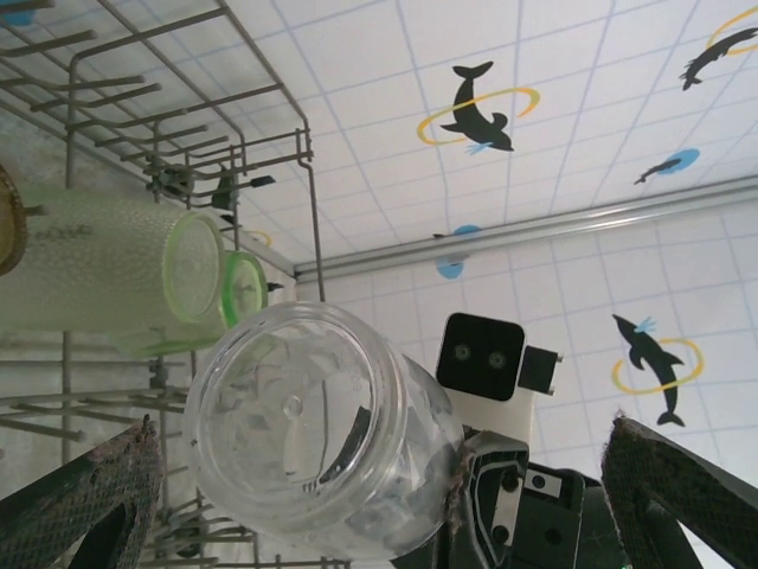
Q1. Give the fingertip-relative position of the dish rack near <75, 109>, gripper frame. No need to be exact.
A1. left by 23 cm, up by 3 cm, forward by 30 cm

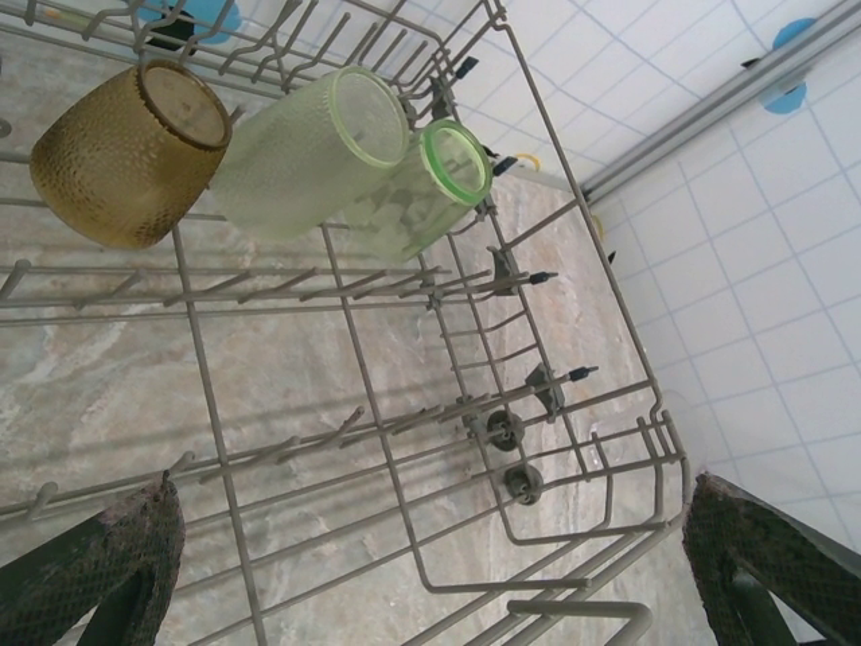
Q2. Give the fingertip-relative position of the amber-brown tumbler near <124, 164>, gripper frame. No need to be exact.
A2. left by 14 cm, up by 3 cm, forward by 18 cm

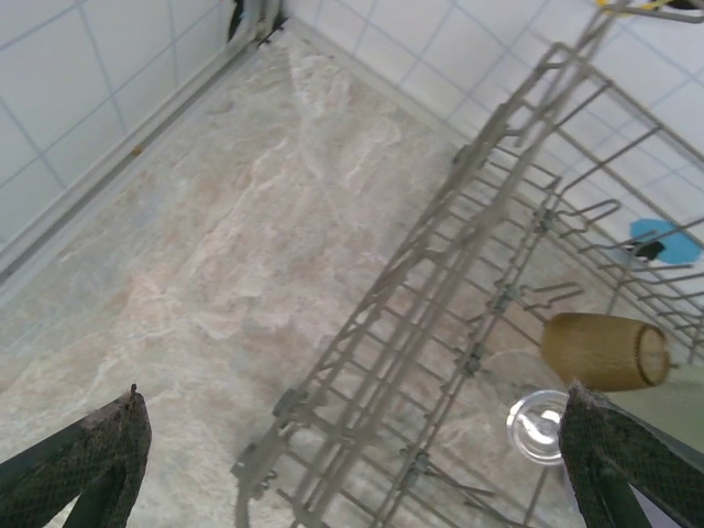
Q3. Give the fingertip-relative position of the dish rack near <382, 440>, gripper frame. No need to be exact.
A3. right by 3 cm, down by 24 cm, forward by 20 cm

